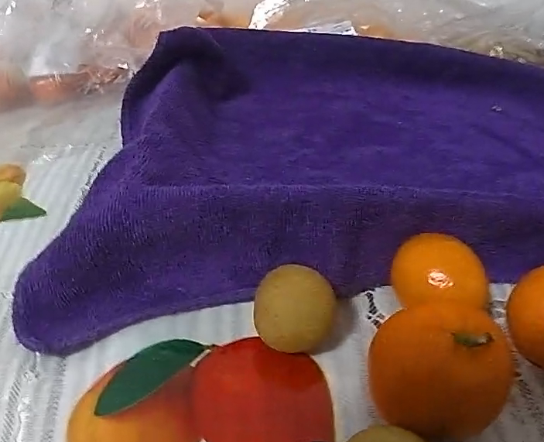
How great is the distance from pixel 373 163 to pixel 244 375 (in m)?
0.13

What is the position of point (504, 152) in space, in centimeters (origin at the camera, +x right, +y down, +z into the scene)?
(13.5, -4.6, 26.1)

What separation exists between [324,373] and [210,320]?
44 mm

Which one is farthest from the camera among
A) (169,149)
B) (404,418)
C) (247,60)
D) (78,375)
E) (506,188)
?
(247,60)

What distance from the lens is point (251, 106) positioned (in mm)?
292

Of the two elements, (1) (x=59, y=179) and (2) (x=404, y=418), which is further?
(1) (x=59, y=179)

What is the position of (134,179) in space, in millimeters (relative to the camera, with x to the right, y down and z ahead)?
(-47, -16, 160)

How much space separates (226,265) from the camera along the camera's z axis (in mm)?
163

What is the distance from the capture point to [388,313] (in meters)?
0.16

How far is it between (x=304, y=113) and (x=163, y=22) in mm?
136

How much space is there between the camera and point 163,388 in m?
0.14

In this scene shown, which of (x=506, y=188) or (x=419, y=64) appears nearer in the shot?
(x=506, y=188)

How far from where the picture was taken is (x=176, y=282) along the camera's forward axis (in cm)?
16.2

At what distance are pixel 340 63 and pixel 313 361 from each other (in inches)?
9.38

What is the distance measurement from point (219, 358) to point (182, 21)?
0.27m

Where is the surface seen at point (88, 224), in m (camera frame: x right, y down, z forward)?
(-0.062, -0.002, 0.153)

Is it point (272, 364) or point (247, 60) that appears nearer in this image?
point (272, 364)

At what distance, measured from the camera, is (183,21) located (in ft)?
1.06

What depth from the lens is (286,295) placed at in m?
0.14

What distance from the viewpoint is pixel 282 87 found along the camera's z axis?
1.040ft

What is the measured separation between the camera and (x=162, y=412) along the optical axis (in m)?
0.13

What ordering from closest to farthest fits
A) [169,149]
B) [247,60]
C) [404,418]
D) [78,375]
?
[404,418], [78,375], [169,149], [247,60]

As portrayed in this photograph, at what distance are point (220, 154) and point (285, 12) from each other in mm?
172
